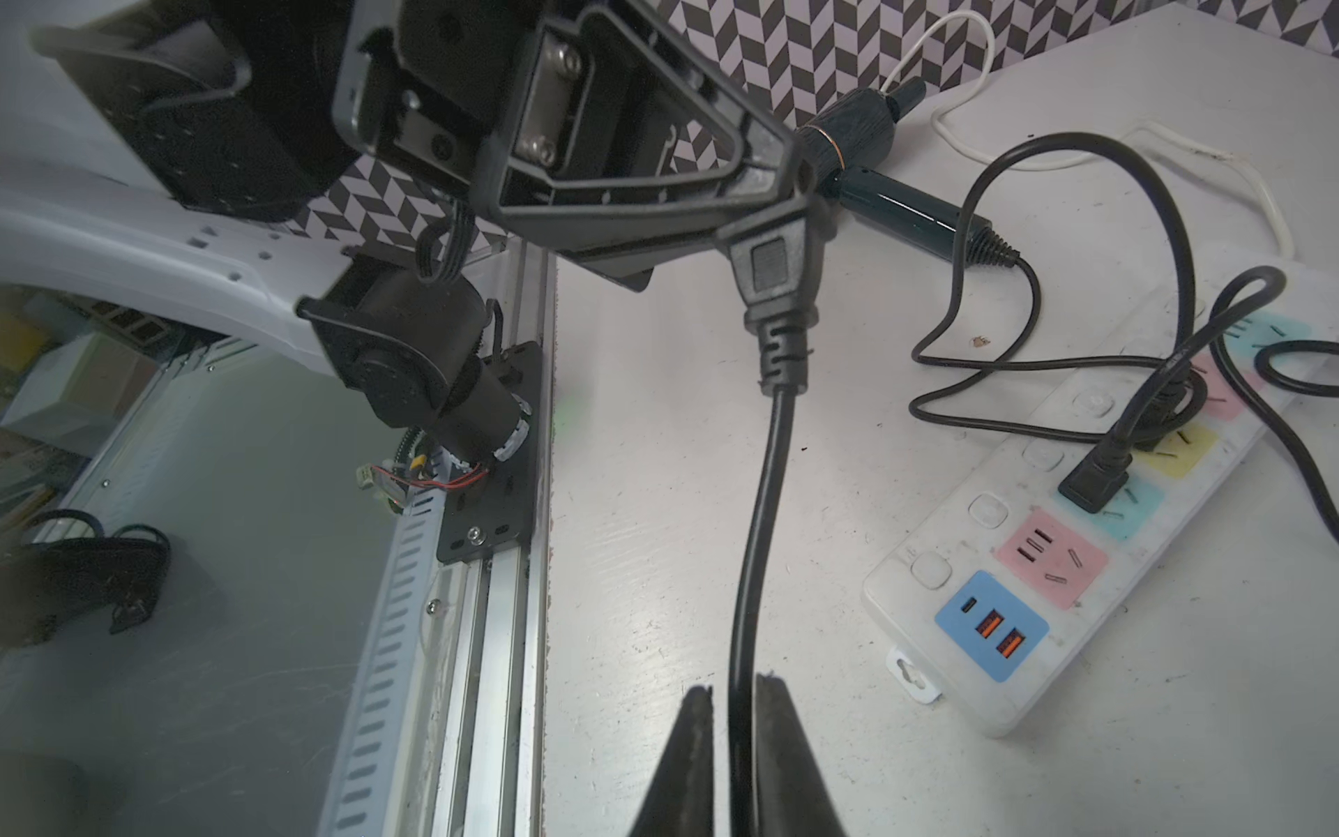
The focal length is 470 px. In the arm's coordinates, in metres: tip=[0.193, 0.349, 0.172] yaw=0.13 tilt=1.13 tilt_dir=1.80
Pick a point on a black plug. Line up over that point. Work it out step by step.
Black plug: at (1099, 475)
Where the gripper would land: (776, 769)
Gap right in the picture ≈ 0.163 m
Gap up in the picture ≈ 0.102 m
Picture right, in the arm's axes = (cos(yaw), sin(yaw)) = (cos(0.13), sin(0.13)) = (0.992, 0.130)
Picture up, in the arm's axes = (-sin(yaw), cos(yaw)) = (-0.130, 0.992)
Move = gap right × picture right + gap up × picture up = 0.163 × (0.992, 0.130) + 0.102 × (-0.130, 0.992) = (0.148, 0.122) m
Target = tip + move = (0.193, 0.349) + (0.148, 0.122) = (0.341, 0.471) m
Length of the move = √(0.148² + 0.122²) = 0.192 m
Already lined up (within 0.02 m)? 0.192 ≥ 0.02, so no
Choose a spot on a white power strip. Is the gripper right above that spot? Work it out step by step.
White power strip: at (1001, 585)
Where the gripper would land: (776, 769)
Gap right in the picture ≈ 0.111 m
Gap up in the picture ≈ 0.062 m
Picture right, in the arm's axes = (cos(yaw), sin(yaw)) = (cos(0.13), sin(0.13)) = (0.992, 0.130)
Picture up, in the arm's axes = (-sin(yaw), cos(yaw)) = (-0.130, 0.992)
Move = gap right × picture right + gap up × picture up = 0.111 × (0.992, 0.130) + 0.062 × (-0.130, 0.992) = (0.102, 0.076) m
Target = tip + move = (0.193, 0.349) + (0.102, 0.076) = (0.295, 0.425) m
Length of the move = √(0.102² + 0.076²) = 0.127 m
Lined up (within 0.02 m)? 0.127 ≥ 0.02, so no
